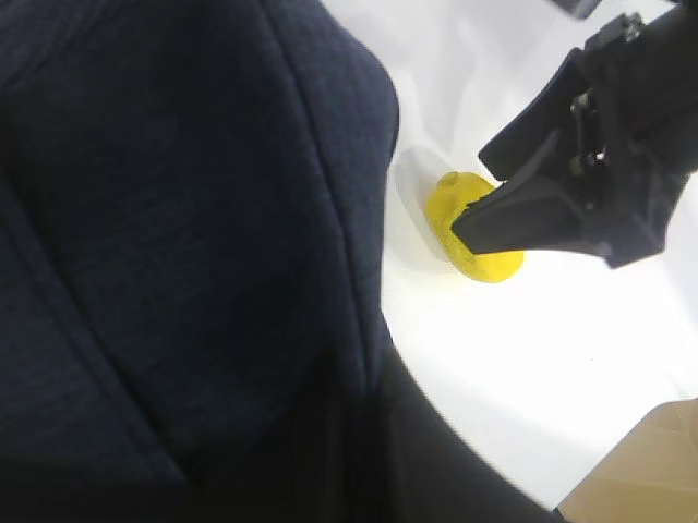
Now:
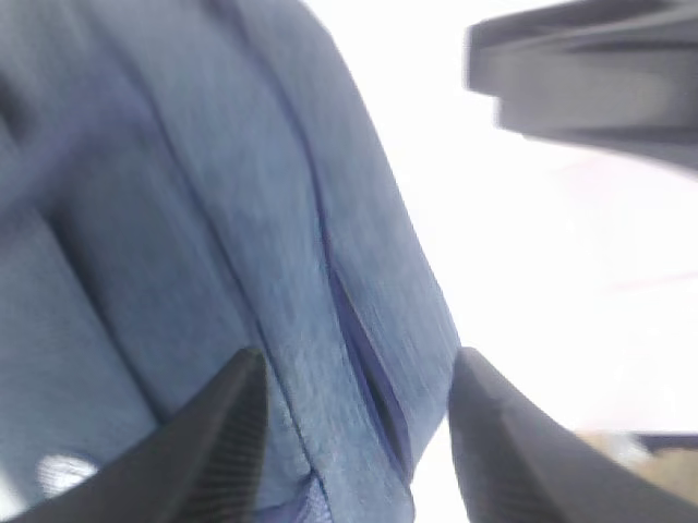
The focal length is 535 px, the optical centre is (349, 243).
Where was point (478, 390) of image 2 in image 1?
on the gripper
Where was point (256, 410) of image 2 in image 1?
on the gripper
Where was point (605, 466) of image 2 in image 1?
on the gripper
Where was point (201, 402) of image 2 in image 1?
on the gripper
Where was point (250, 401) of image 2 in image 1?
on the gripper
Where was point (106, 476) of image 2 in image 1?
on the gripper
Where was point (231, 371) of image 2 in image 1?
on the gripper
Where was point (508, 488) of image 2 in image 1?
on the gripper
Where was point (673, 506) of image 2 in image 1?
on the gripper
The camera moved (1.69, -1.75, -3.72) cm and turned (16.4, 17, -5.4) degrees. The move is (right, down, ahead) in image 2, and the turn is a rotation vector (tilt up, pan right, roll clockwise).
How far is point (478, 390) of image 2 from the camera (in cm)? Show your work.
Match in image 1: it moves with the camera, so can't triangulate
Depth ≈ 9.8 cm
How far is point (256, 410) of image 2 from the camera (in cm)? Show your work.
Match in image 1: it moves with the camera, so can't triangulate
Depth ≈ 10.7 cm
